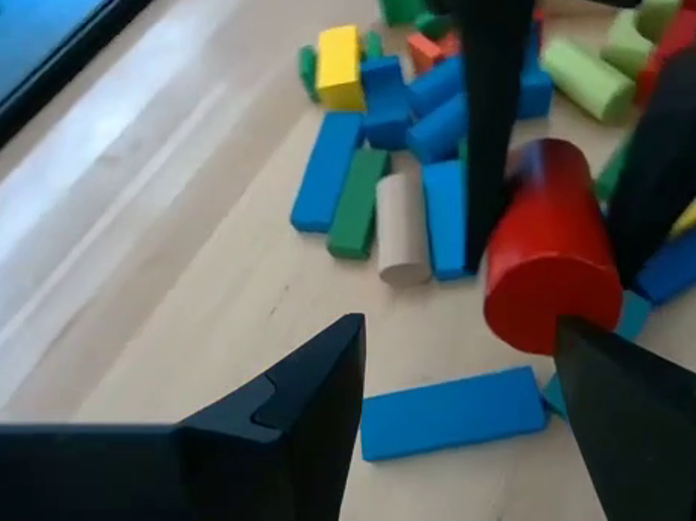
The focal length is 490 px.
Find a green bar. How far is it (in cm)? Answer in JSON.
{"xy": [353, 227], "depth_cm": 30.2}
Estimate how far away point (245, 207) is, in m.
0.34
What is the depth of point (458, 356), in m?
0.27
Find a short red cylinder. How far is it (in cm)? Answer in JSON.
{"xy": [552, 272], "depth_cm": 10.3}
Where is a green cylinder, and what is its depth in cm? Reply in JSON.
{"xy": [591, 82], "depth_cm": 30.5}
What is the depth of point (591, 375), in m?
0.09
